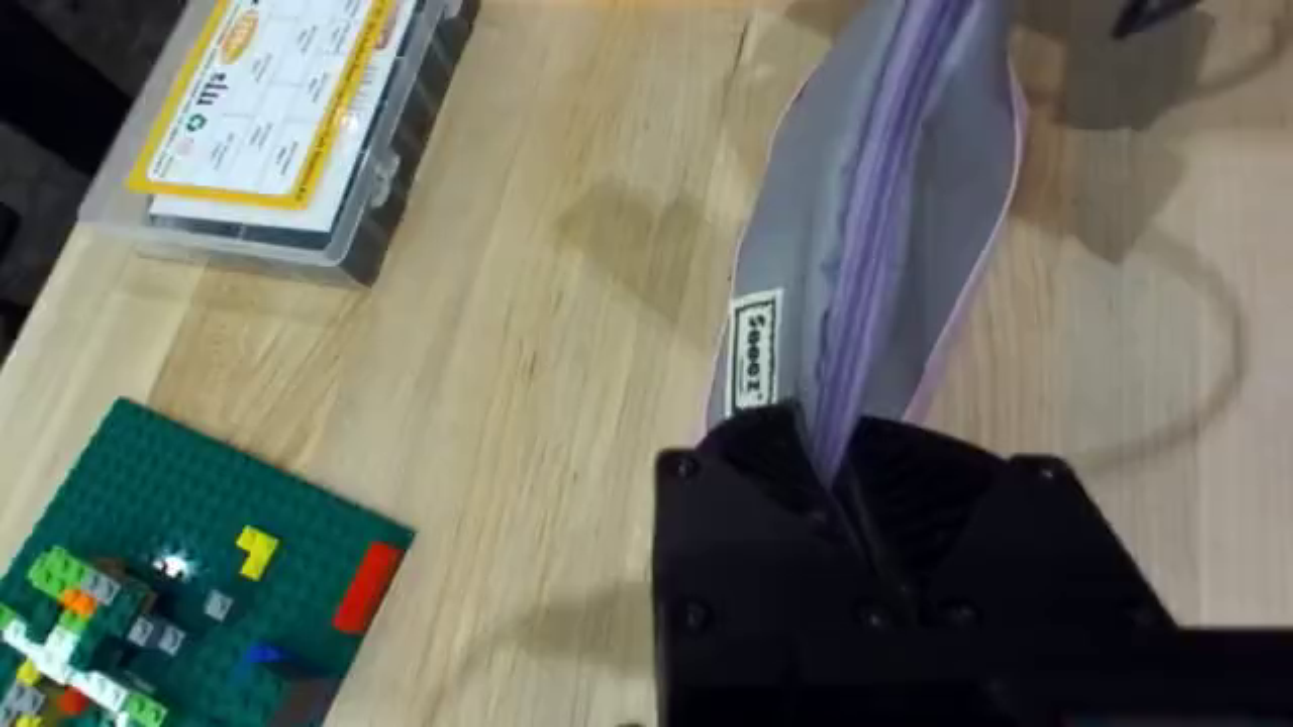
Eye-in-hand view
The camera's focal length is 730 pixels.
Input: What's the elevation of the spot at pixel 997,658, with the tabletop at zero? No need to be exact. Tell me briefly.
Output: Its height is 18 cm.
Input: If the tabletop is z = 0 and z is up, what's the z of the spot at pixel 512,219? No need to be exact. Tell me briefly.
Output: Its height is 0 cm.
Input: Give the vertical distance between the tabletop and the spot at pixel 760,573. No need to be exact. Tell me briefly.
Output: Its height is 17 cm.
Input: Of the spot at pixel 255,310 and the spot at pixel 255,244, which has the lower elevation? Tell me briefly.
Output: It's the spot at pixel 255,310.
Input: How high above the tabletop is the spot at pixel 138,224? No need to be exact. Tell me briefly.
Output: Its height is 3 cm.
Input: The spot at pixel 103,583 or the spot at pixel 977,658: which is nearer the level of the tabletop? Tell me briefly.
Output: It's the spot at pixel 103,583.
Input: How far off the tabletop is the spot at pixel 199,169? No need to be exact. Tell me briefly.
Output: It's 4 cm up.
